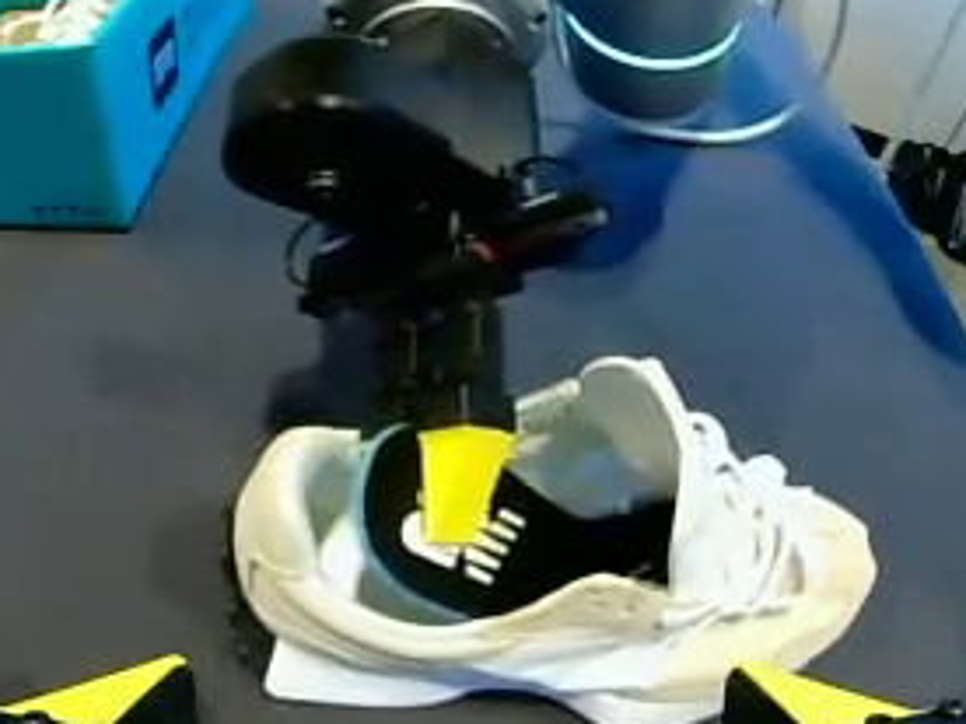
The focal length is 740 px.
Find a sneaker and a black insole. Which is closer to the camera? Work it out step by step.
Sneaker: at (593, 592), depth ≈ 22.6 cm
Black insole: at (530, 550), depth ≈ 25.0 cm
Comparison: 22.6 < 25.0
Closer to the camera: sneaker
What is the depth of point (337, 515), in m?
0.25
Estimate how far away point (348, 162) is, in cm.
21.9
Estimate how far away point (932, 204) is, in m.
1.95
